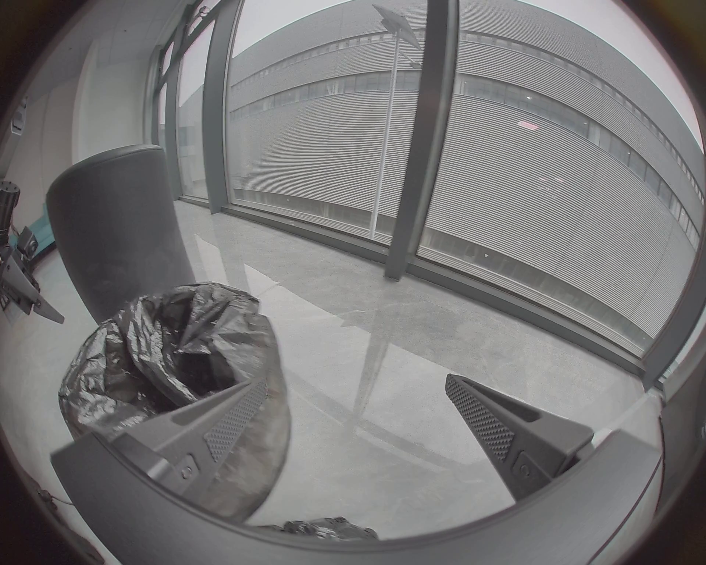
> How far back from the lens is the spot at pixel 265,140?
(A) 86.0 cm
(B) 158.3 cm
(A)
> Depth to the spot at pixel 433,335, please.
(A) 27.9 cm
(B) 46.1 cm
(B)
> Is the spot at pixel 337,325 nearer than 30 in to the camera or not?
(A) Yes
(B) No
(A)
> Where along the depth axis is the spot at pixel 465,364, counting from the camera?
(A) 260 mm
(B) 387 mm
(B)
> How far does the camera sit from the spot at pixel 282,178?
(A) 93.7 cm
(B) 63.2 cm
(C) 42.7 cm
(A)
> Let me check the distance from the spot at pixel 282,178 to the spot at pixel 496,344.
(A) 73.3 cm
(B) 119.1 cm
(B)
